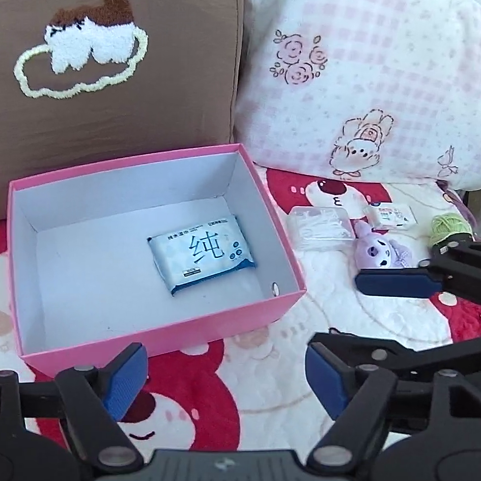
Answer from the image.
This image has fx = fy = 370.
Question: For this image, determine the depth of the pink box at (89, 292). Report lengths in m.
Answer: 0.435 m

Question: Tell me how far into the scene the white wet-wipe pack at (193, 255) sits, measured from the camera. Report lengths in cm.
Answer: 46.0 cm

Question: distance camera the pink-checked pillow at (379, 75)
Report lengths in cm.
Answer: 44.1 cm

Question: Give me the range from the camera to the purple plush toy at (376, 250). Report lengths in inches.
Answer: 19.4 in

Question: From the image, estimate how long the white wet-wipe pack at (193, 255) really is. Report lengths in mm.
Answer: 120 mm

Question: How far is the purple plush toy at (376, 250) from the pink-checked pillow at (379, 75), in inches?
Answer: 10.1 in

